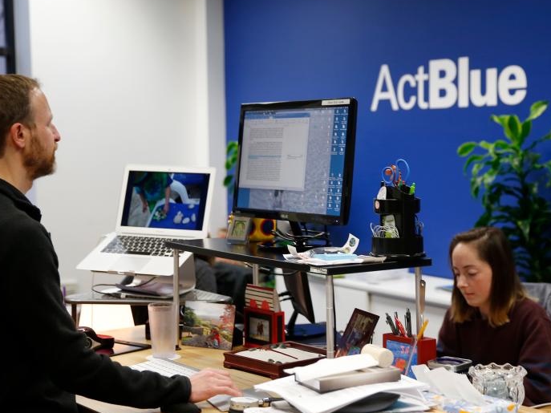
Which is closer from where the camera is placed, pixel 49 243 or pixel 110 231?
pixel 49 243

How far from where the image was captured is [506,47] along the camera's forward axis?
4.06m

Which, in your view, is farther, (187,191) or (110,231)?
(110,231)

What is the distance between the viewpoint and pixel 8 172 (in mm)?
2053

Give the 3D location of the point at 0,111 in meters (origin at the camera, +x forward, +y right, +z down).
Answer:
(2.01, -0.65, -0.23)

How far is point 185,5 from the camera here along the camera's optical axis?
240 inches

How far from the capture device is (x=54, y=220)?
5436mm

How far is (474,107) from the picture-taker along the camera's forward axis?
422cm

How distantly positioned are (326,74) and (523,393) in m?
3.52

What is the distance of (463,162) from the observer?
14.2 ft

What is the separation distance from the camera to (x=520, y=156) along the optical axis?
3.69m

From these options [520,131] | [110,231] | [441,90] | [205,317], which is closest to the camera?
[205,317]

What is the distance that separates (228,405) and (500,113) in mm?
2668

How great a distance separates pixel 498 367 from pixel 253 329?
847mm

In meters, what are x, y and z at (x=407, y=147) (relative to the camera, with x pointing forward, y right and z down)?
(4.66, 0.75, -0.33)

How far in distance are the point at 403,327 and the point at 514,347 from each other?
0.71 m

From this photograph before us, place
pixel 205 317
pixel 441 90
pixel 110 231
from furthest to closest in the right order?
pixel 110 231
pixel 441 90
pixel 205 317

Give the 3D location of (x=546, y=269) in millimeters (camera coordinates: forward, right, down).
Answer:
(3675, 1233, 288)

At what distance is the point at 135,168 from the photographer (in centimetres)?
297

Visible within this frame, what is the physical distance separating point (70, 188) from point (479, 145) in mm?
2770

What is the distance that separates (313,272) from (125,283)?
44.7 inches

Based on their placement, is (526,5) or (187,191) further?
(526,5)

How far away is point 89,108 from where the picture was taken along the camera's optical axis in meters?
5.58
